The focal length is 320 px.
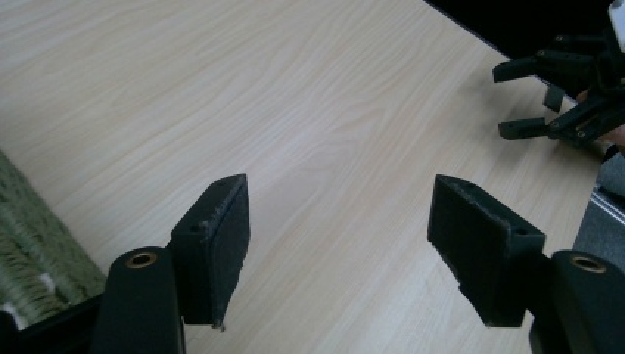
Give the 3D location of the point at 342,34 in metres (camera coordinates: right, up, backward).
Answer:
(0.039, 0.175, -0.394)

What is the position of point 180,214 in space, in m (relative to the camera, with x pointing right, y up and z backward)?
(-0.105, -0.031, -0.258)

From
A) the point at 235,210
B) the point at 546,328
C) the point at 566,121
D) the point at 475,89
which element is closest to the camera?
the point at 546,328

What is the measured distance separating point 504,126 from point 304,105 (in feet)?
0.683

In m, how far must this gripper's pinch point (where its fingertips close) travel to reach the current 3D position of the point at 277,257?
0.161

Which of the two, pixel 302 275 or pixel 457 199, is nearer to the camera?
pixel 457 199

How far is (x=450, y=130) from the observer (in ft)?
1.170

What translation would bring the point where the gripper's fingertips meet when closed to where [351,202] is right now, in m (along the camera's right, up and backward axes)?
(0.026, -0.018, -0.180)

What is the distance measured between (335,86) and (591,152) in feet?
1.059

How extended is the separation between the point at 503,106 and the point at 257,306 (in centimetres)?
36.7

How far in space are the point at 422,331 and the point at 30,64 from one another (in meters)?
0.417

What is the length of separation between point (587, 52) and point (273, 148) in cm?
32.7

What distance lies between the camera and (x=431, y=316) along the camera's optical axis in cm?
26.0

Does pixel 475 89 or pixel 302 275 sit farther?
pixel 475 89

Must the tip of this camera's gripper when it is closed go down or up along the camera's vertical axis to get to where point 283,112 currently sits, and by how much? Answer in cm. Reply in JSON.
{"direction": "up", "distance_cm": 7.1}

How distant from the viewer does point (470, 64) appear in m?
0.417

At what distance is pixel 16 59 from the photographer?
0.292 m

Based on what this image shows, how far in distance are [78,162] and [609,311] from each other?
0.319m

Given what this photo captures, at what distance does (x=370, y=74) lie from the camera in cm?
37.2

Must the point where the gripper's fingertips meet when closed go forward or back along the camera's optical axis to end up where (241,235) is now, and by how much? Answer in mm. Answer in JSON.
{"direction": "back", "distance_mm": 22}

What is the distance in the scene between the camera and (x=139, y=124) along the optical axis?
28.6 centimetres

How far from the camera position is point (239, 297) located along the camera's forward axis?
239 mm

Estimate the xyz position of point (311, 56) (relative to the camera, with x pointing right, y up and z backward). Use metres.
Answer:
(0.001, 0.137, -0.365)

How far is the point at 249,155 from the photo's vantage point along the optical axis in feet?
0.963

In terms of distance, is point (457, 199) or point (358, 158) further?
point (358, 158)

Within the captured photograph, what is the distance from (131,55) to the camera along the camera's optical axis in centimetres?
31.8

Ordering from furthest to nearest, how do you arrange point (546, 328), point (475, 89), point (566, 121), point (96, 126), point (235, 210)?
point (475, 89) → point (566, 121) → point (96, 126) → point (235, 210) → point (546, 328)
